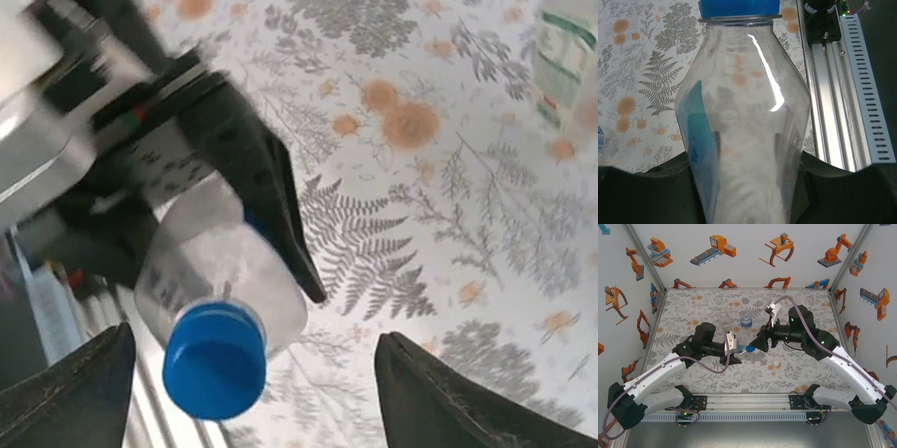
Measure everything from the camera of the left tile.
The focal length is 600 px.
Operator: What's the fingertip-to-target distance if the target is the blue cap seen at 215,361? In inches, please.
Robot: approx. 0.9 inches
